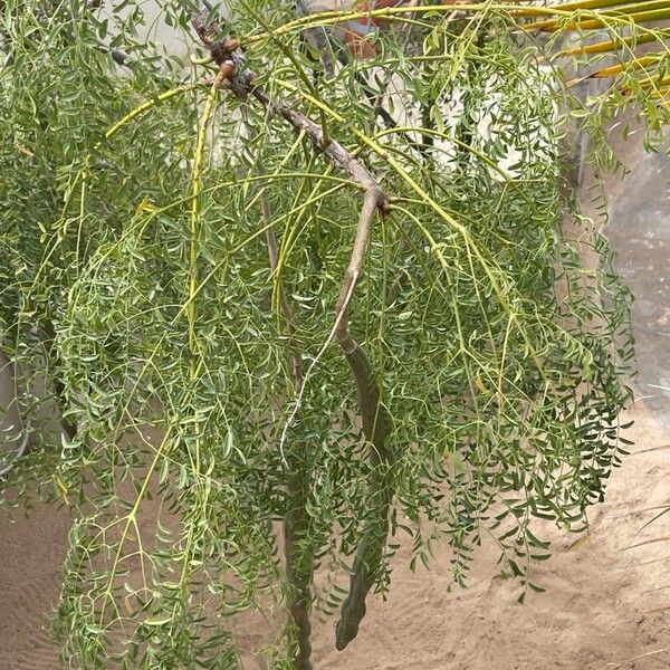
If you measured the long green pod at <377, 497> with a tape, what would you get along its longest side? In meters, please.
around 0.30 m
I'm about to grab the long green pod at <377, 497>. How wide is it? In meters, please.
around 0.02 m
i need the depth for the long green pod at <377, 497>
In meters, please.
around 1.62 m
